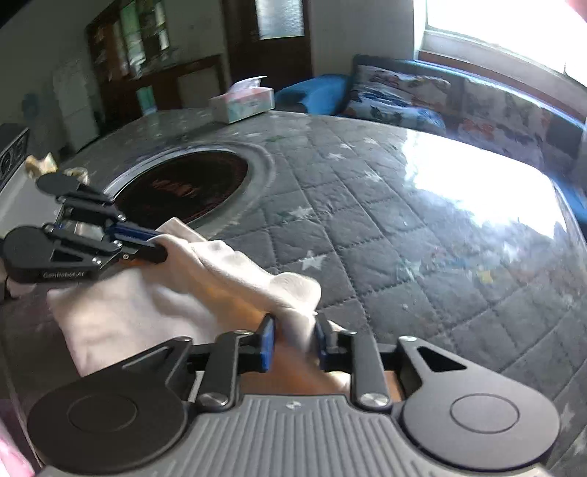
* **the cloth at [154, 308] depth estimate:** 0.17 meters
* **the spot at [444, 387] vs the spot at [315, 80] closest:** The spot at [444, 387]
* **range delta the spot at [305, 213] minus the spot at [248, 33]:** -1.68 meters
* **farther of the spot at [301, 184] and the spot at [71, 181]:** The spot at [301, 184]
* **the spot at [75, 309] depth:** 0.17 meters
